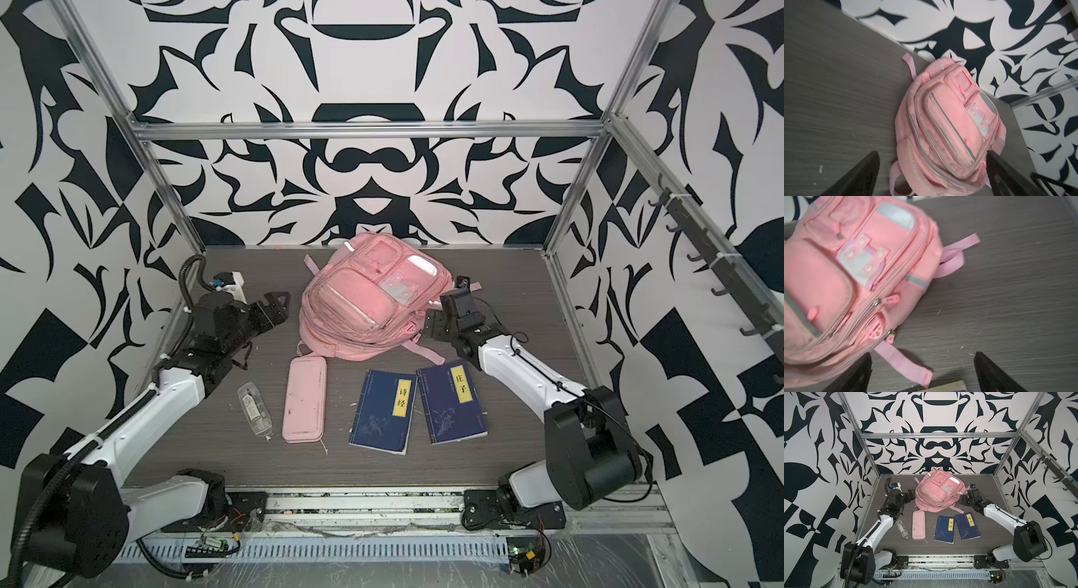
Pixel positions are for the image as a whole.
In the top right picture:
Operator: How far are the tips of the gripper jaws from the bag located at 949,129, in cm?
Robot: approximately 22.0 centimeters
